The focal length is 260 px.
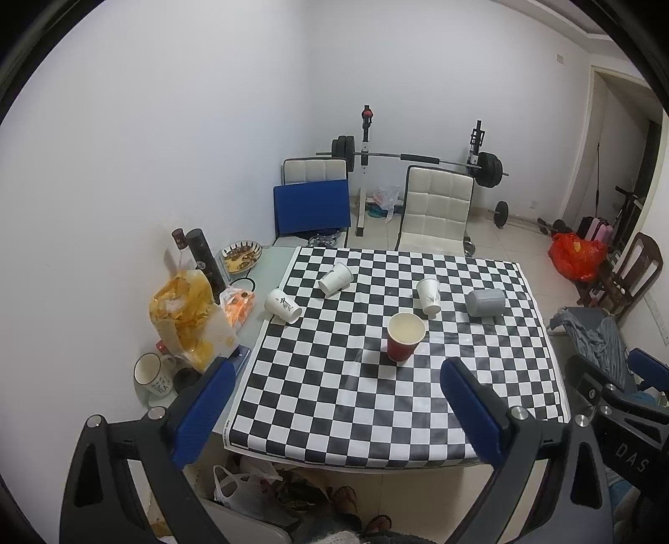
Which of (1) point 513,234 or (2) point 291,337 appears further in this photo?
(1) point 513,234

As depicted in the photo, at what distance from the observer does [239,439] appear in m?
0.485

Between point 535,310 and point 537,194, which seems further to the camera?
point 537,194

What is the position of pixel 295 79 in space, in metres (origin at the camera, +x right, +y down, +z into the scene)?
(-0.306, -1.525, 1.470)

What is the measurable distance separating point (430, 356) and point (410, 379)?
0.293 feet

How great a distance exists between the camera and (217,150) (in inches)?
32.10

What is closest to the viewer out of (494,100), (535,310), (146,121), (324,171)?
(146,121)

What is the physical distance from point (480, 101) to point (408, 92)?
2.396ft

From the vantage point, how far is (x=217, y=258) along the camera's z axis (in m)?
0.755

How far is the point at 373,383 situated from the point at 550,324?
151.6 cm

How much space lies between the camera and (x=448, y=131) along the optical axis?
2.023 m

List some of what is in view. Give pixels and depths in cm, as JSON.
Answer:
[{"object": "snack bag", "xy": [188, 318], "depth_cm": 47.8}, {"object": "red paper cup", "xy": [404, 337], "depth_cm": 57.6}, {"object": "bowl", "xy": [243, 253], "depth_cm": 94.0}, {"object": "white cup", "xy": [430, 295], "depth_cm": 70.6}, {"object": "grey cup", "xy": [486, 302], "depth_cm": 66.2}, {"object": "barbell rack", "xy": [418, 157], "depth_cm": 196.5}]

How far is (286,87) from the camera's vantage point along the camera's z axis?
134.0 centimetres

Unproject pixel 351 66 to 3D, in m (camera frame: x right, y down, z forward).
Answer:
(0.137, -1.950, 1.711)

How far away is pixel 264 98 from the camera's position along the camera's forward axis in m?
1.090

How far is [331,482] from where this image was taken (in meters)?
0.929

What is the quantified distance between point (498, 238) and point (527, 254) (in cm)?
37.6

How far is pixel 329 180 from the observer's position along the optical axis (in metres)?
1.521
